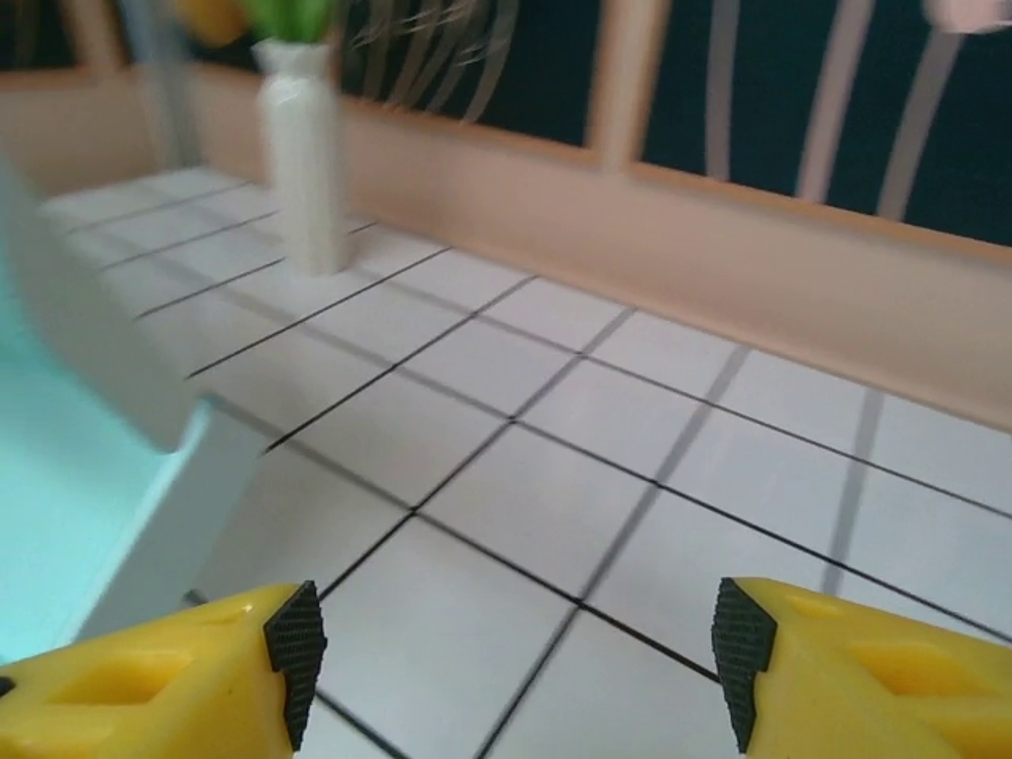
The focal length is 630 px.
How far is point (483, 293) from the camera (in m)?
0.55
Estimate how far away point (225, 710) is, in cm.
6.5
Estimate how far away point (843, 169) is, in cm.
44.9
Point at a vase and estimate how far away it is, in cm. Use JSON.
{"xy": [301, 114], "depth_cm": 47.8}
